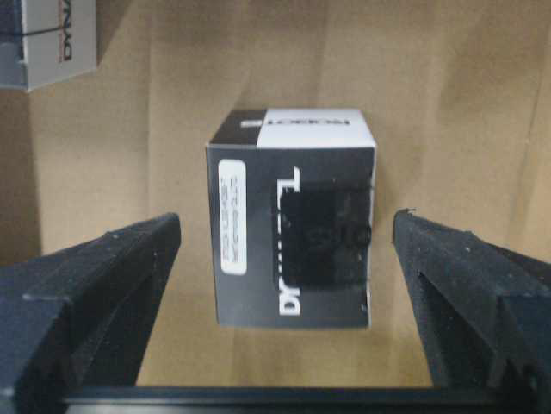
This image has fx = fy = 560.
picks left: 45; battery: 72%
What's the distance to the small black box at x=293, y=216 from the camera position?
Roughly 159 mm.
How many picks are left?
45 picks
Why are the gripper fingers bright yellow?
They're dark grey, not yellow.
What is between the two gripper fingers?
A black and white box
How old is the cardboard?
I can't tell its age from the photo.
